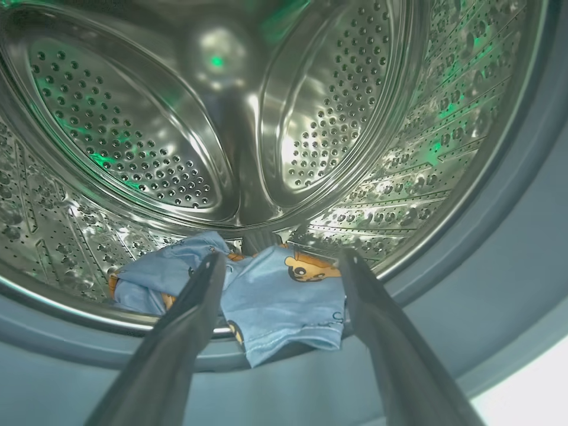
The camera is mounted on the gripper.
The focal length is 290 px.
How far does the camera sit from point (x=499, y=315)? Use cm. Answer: about 13.8 cm
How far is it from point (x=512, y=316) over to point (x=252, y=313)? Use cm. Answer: about 14.7 cm
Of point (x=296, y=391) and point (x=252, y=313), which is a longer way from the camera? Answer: point (x=252, y=313)
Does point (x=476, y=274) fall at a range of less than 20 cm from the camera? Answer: yes
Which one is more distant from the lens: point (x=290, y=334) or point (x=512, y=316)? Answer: point (x=290, y=334)
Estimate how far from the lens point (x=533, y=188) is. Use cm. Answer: about 12.9 cm
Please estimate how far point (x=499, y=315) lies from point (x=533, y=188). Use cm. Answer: about 6.3 cm
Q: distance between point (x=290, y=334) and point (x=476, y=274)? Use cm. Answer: about 11.7 cm
